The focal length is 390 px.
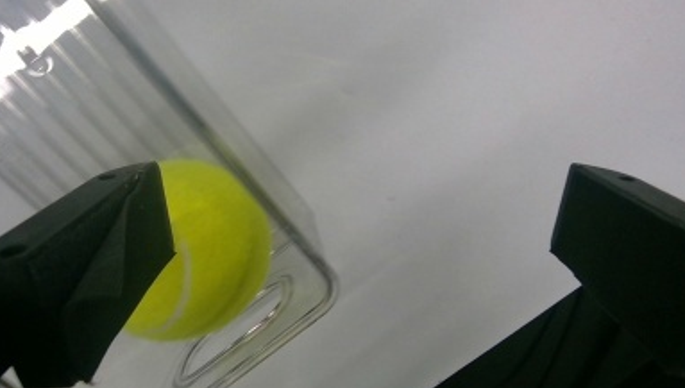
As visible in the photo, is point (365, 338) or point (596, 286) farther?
point (365, 338)

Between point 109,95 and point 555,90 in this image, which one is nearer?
point 109,95

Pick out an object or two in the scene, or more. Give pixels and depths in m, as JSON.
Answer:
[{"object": "fuzzy yellow-green tennis ball", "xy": [208, 249], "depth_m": 0.120}]

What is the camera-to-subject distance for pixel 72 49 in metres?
0.158

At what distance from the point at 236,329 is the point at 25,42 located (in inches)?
6.11

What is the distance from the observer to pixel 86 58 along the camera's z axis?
0.160 meters

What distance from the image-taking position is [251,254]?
0.131 m

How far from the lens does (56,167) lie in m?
0.168

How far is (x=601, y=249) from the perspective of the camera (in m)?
0.078

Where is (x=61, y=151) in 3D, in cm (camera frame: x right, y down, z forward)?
(-12.1, -1.8, 16.7)

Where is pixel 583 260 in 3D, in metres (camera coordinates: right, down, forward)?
(0.052, 0.014, 0.083)

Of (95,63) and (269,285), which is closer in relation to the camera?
(95,63)

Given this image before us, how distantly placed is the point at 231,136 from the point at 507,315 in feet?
0.590

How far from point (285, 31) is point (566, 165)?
15.6 centimetres

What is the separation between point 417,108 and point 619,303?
0.417 ft

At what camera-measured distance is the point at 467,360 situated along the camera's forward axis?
22.5 cm

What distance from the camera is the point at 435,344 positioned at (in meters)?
0.219

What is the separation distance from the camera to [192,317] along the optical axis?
0.410ft
